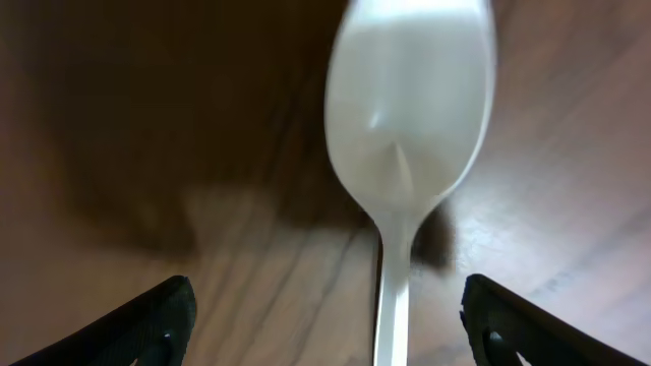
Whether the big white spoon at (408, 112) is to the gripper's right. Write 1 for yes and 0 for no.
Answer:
1
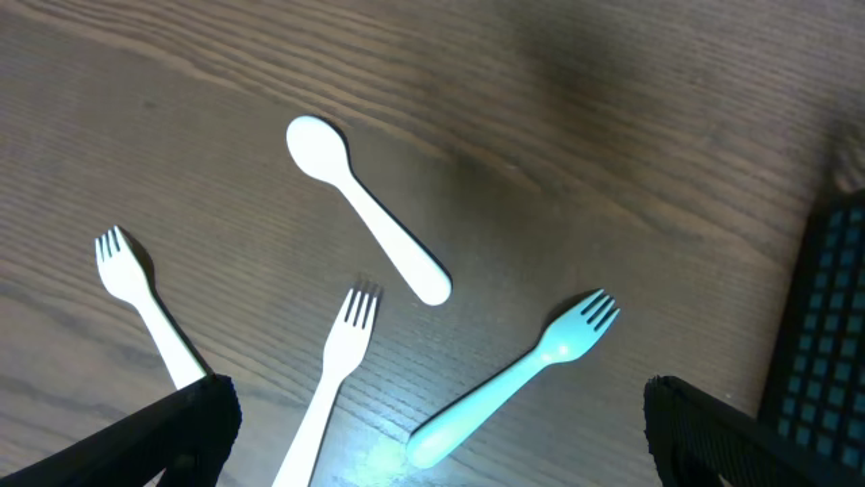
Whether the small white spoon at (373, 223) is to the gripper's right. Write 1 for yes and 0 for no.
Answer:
0
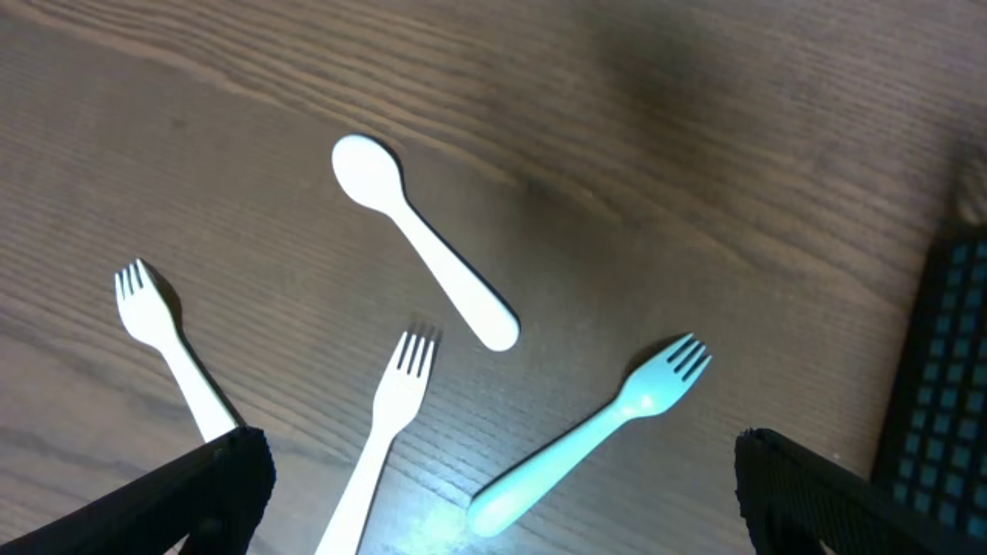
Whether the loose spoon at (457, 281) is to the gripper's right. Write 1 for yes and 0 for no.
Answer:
0
